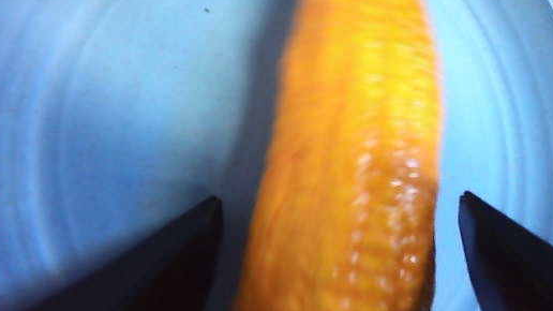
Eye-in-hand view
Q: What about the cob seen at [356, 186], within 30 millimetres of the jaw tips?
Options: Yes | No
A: Yes
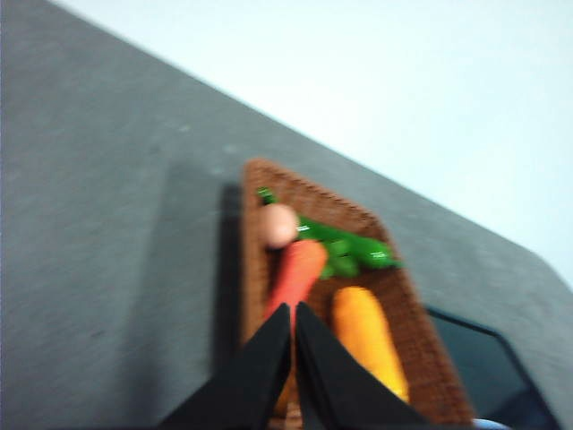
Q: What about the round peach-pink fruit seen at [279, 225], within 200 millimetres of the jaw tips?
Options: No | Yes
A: No
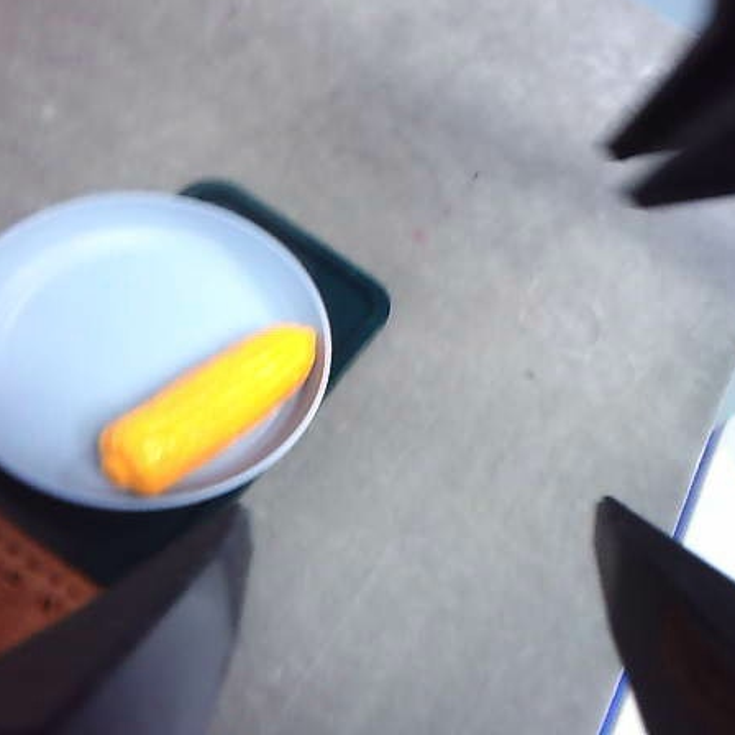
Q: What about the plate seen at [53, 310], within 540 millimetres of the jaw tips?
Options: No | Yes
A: Yes
